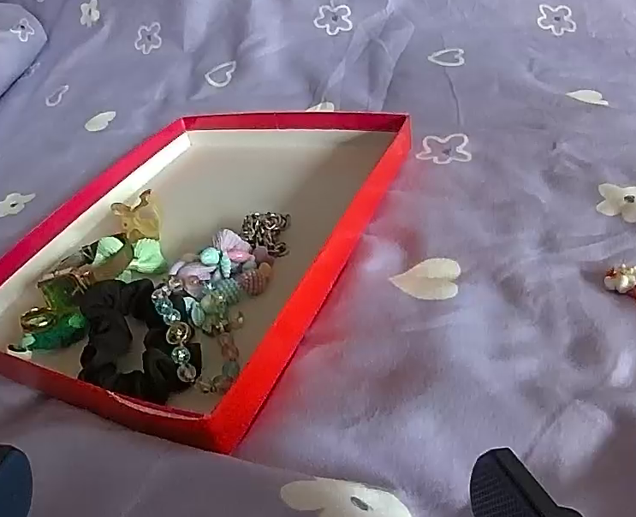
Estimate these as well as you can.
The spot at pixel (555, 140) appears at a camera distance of 350 mm.
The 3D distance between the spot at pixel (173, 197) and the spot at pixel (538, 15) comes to 419 mm.
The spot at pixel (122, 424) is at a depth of 194 mm.
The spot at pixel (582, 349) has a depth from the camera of 203 mm.
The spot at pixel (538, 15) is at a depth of 485 mm.
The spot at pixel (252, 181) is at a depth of 385 mm.
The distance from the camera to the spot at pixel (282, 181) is 377 mm.
